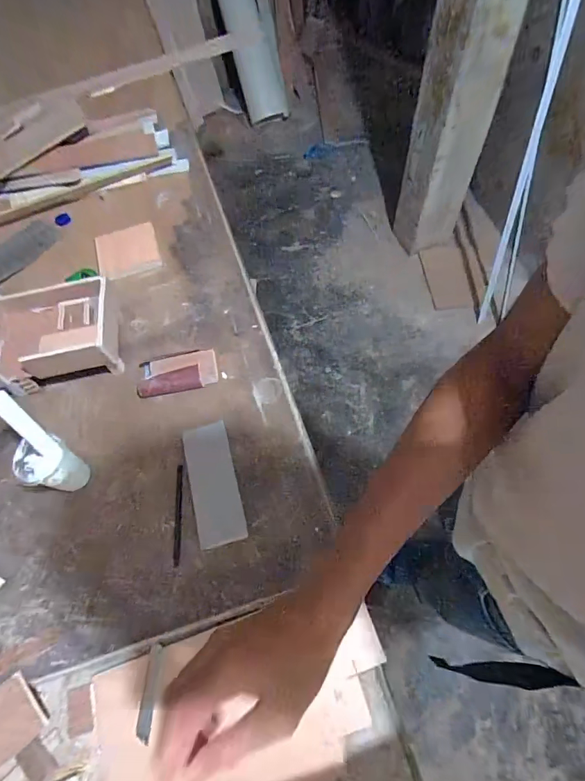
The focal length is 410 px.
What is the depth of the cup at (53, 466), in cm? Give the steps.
Opposite edges: (12, 467), (89, 467)
Actual size parallel to the image plane ≈ 10.8 cm
Apparent size = 89 − 12 = 77 px
Depth = focal length × actual size / apparent size = 410 × 10.8 / 77 = 57.5 cm
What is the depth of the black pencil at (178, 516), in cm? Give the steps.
Opposite edges: (180, 464), (176, 568)
Actual size parallel to the image plane ≈ 14.3 cm
Apparent size = √((180 − 176)² + (568 − 464)²) = 104 px
Depth = focal length × actual size / apparent size = 410 × 14.3 / 104 = 56.4 cm
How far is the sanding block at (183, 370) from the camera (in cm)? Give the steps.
Opposite edges: (137, 384), (218, 368)
Actual size parallel to the image plane ≈ 13.3 cm
Apparent size = √((218 − 137)² + (384 − 368)²) = 83 px
Depth = focal length × actual size / apparent size = 410 × 13.3 / 83 = 65.7 cm
